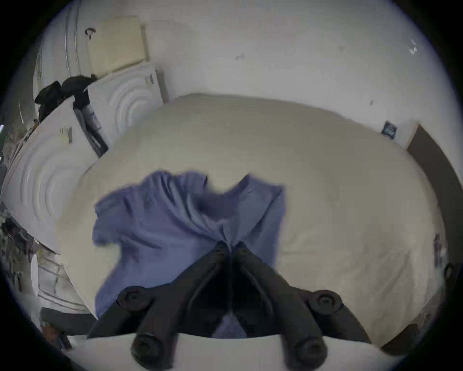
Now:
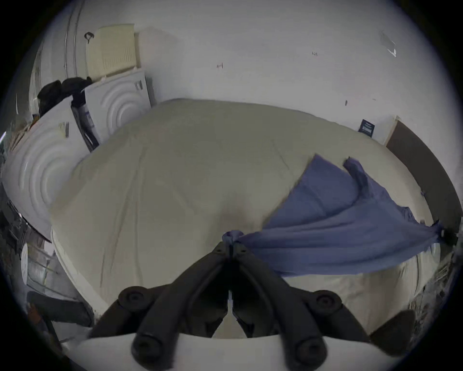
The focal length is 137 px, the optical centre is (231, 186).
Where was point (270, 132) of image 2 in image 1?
[308, 139]
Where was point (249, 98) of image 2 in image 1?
[273, 94]
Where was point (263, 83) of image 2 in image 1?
[288, 78]
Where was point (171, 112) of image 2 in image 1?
[189, 110]
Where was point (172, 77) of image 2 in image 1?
[186, 71]
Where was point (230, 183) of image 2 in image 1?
[281, 214]
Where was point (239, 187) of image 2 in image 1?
[292, 219]
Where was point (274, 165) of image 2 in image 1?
[323, 186]
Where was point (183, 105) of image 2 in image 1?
[201, 102]
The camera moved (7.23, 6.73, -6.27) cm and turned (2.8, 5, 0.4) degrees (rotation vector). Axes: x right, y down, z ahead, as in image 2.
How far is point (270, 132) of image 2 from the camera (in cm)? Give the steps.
In image 1: (308, 139)
Lens distortion: too large to triangulate
Depth ≈ 48.7 cm
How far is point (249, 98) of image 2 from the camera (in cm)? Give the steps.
In image 1: (273, 94)
Lens distortion: too large to triangulate
Depth ≈ 86.9 cm
